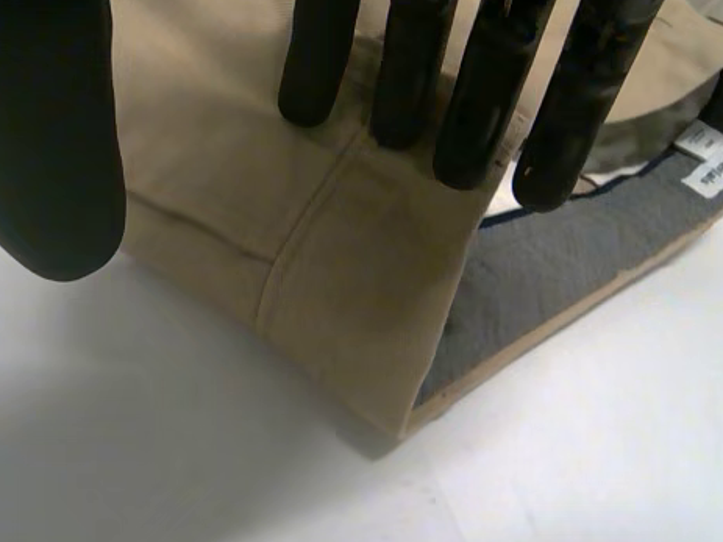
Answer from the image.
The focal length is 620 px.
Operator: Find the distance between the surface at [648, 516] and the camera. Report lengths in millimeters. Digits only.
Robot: 313
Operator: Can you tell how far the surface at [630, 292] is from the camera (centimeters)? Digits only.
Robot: 38.4
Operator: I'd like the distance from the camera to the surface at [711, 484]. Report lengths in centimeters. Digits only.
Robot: 34.0
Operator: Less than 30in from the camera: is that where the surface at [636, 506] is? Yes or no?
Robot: yes
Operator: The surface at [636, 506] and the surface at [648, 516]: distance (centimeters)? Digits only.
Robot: 0.8
